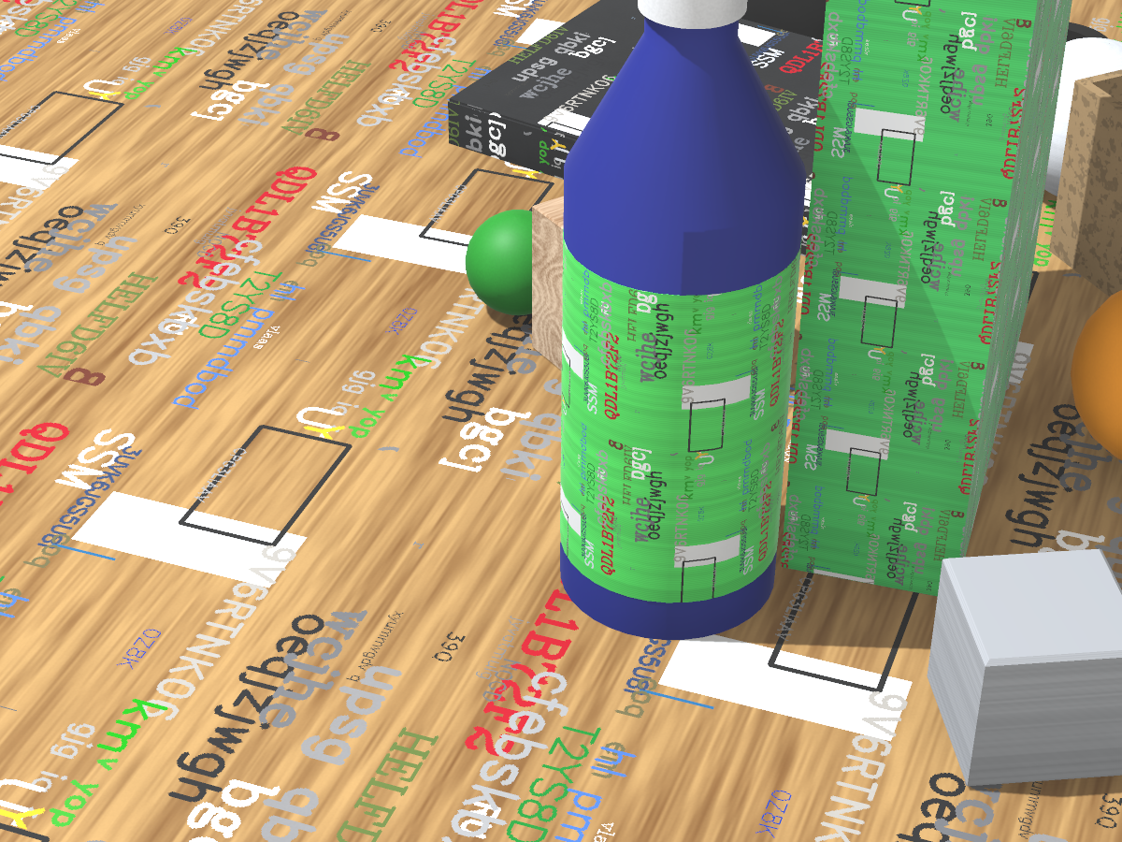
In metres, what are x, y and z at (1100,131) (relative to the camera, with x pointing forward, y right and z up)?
(0.854, 0.204, 0.109)

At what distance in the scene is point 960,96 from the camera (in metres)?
0.625

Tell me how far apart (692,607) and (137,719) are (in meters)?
0.171

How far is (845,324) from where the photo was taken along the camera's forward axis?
67.6 centimetres

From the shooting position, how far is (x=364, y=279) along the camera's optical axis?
0.882 metres

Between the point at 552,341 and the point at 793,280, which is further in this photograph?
the point at 552,341

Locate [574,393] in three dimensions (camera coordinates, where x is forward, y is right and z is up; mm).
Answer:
(675, 4, 8)

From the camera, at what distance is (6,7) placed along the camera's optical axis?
1.087 metres

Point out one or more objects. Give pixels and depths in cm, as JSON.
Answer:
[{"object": "cube", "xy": [1029, 665], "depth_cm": 62.6}]

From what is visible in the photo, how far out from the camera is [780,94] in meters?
0.970

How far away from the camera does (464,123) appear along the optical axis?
0.965 metres

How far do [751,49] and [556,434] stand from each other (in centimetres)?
28.4

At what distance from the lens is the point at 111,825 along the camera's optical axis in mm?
636

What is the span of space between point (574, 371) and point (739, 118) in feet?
0.314

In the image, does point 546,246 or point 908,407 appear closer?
point 908,407

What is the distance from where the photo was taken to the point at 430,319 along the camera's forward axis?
2.814 feet

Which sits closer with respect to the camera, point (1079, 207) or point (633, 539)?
point (633, 539)

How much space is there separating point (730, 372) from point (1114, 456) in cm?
18.9
